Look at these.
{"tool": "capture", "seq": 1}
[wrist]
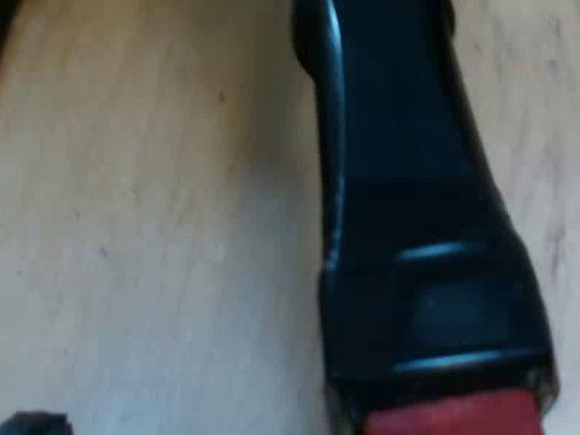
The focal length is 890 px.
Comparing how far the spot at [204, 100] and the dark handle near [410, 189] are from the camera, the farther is the spot at [204, 100].
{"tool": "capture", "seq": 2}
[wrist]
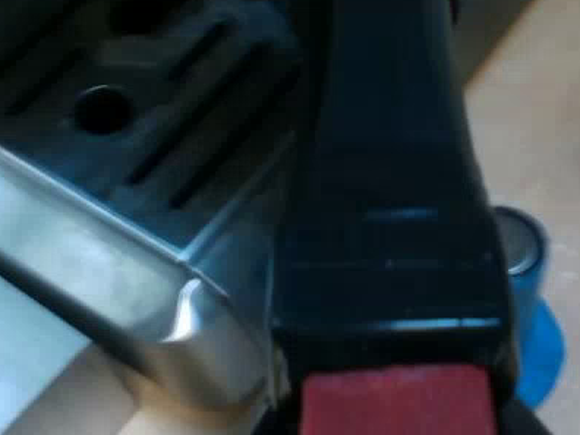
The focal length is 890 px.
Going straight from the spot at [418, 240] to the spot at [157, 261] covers 0.159 meters.
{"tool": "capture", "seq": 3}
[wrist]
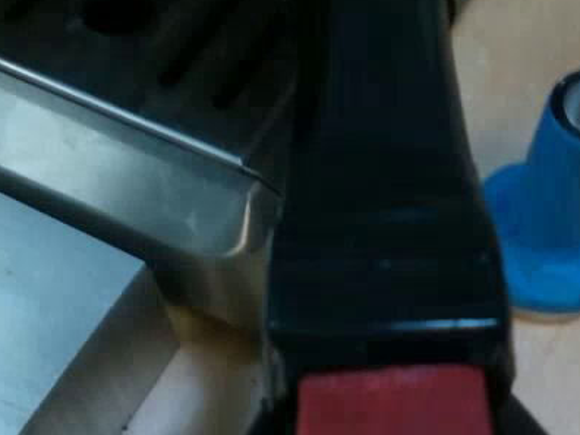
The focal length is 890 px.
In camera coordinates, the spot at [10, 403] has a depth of 0.192 meters.
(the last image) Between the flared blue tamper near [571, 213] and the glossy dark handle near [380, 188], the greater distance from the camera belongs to the flared blue tamper.
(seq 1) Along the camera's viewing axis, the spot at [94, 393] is 0.253 meters out.
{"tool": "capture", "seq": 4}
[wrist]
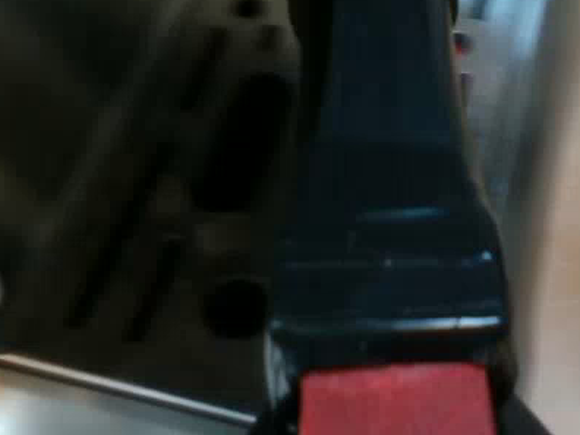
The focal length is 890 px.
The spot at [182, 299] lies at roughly 0.229 meters from the camera.
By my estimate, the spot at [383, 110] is 0.108 meters from the camera.
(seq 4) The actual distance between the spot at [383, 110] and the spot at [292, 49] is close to 0.180 meters.
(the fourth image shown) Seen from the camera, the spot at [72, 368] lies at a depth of 0.219 meters.
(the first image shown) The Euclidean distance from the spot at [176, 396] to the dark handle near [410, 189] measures 0.155 meters.
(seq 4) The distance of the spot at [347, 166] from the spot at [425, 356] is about 0.025 meters.
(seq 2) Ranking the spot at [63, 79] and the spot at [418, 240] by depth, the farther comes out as the spot at [63, 79].
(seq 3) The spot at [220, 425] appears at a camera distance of 0.239 meters.
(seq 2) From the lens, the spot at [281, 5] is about 0.295 meters away.
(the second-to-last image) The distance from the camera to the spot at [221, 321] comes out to 0.255 meters.
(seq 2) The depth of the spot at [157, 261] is 0.247 meters.
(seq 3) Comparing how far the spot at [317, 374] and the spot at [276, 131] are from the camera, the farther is the spot at [276, 131].
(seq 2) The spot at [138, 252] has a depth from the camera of 0.250 meters.
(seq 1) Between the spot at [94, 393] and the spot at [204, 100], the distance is 0.100 meters.
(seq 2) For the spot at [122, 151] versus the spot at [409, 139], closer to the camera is the spot at [409, 139].
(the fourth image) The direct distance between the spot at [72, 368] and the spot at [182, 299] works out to 0.031 meters.
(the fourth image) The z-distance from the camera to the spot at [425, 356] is 0.089 meters.
